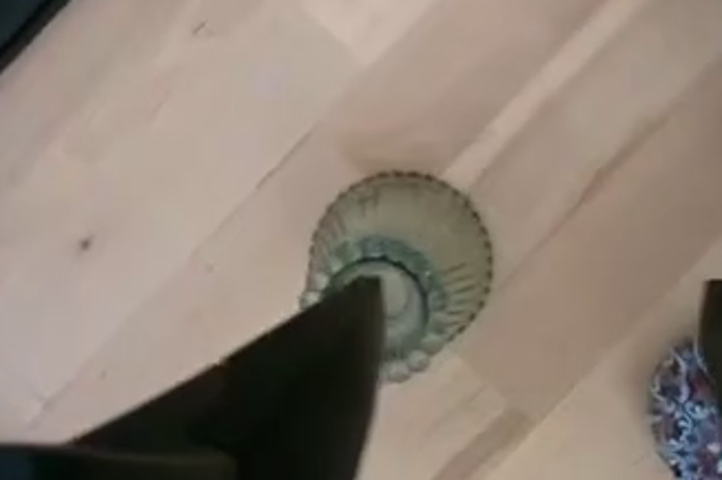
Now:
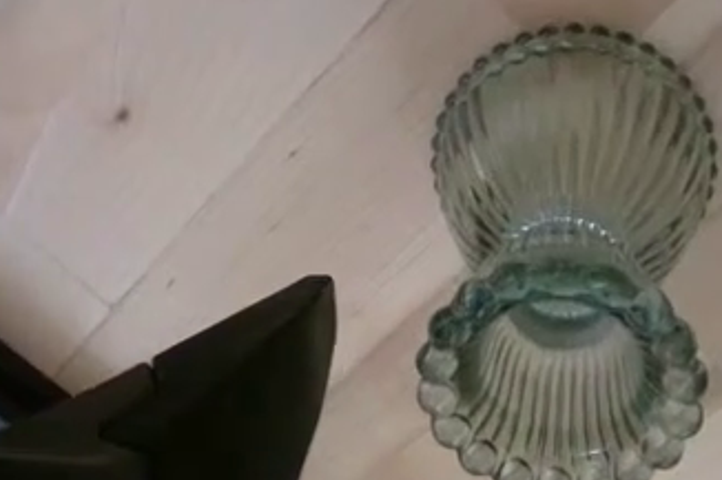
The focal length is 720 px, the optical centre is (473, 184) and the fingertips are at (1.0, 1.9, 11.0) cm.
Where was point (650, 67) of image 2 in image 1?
[444, 194]
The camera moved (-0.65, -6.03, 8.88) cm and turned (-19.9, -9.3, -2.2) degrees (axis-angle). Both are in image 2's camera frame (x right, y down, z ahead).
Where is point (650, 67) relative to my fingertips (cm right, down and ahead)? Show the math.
In image 1: (444, 194)
Lens distortion: small
With the camera's turn undone = (444, 194) rotated by (19.9, 9.3, 2.2) degrees = (569, -66)
Disparity in y = -66 − 67 = -133 px
Pixels from centre = -66 − 184 = -250 px
Depth = (focal length × move down − pixels from centre × move ahead) / disparity = (720 × (-6.03) − (-250) × 8.88) / (-133) = (-4341.6 − (-2220)) / (-133) = -2121.6 / (-133) = 16.0 cm
Right of the camera = (x − centre x) × depth / focal length = (650 − 473) × 16.0 / 720 = 3.9 cm
Down from the camera = (y − centre y) × depth / focal length = (67 − 184) × 16.0 / 720 = -2.6 cm
From the fingertips = (right, down, depth) − fingertips = (3.9, -2.6, 16.0) − (1.0, 1.9, 11.0) = (2.9, -4.5, 5.0) cm
Between the fingers? no
